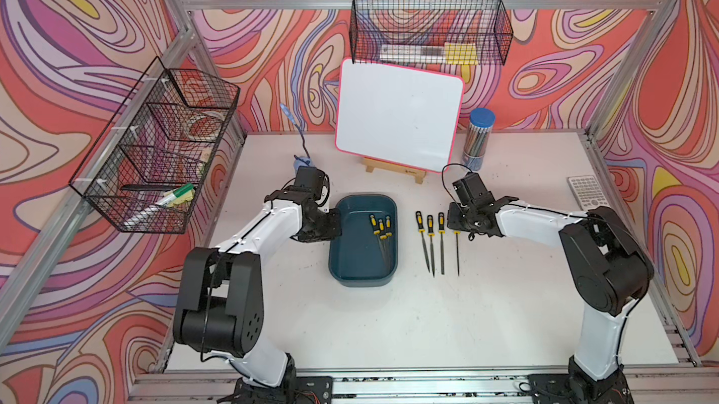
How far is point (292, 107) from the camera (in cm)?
118.5
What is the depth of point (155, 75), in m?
0.816
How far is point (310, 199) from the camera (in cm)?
69.5
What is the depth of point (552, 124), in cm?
125.5
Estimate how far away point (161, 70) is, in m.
0.815
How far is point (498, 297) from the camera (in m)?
0.892
